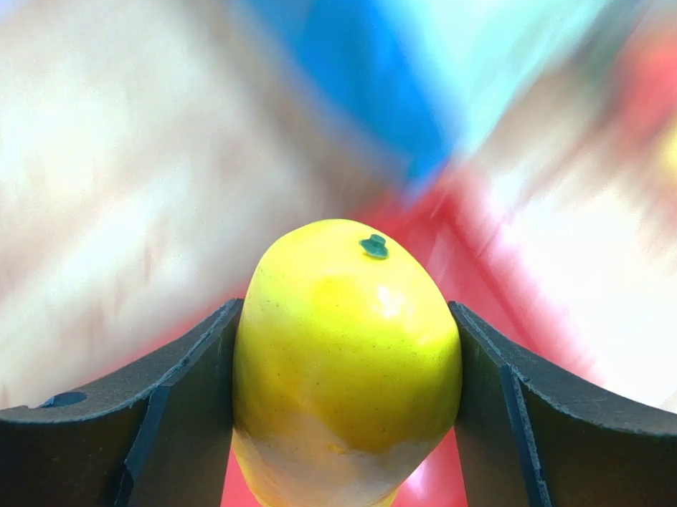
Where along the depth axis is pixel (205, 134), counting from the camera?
About 403 millimetres
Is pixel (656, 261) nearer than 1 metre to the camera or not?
Yep
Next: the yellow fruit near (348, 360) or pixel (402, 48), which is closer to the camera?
The yellow fruit near (348, 360)
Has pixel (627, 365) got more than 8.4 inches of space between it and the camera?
Yep
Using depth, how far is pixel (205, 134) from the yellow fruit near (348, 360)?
About 345 millimetres
